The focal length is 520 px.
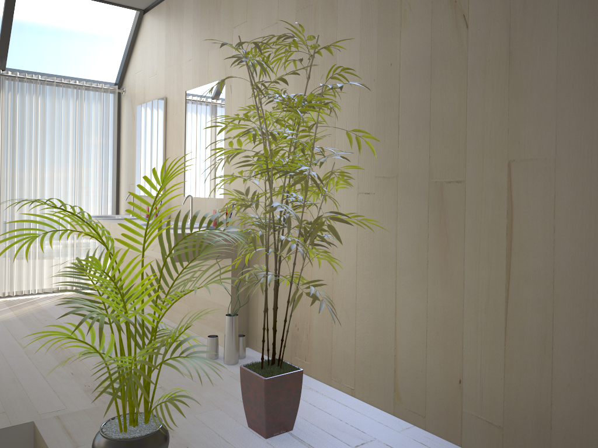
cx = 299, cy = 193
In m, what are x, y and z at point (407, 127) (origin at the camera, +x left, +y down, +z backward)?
(-0.50, -0.30, -2.37)

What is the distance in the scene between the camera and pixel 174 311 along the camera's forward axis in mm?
4015

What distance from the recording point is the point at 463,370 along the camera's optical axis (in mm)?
2116

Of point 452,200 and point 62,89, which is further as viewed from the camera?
point 62,89

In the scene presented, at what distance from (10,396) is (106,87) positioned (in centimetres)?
346

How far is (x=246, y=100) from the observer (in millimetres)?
3478

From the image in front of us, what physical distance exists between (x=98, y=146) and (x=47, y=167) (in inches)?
20.7

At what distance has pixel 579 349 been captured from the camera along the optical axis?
176 centimetres

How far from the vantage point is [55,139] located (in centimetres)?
502

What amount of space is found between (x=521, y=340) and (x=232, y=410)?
134cm

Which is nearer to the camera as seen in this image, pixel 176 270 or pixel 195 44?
pixel 176 270

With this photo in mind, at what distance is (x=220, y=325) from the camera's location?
136 inches

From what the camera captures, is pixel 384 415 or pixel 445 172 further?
pixel 384 415

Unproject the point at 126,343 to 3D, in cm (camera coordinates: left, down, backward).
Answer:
(115, 101, -346)

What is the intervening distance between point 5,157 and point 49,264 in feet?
3.55

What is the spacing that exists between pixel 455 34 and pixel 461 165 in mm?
555

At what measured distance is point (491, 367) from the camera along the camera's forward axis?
6.61 ft

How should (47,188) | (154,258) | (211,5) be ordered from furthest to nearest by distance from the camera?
(47,188)
(154,258)
(211,5)

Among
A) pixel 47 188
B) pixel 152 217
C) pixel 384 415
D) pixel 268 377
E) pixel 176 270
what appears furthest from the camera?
pixel 47 188

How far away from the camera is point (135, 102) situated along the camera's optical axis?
5.13 m

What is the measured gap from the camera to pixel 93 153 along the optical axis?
5231 mm

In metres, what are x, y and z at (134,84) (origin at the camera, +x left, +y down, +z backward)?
(1.64, -1.09, -5.15)

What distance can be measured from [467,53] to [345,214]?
829 mm
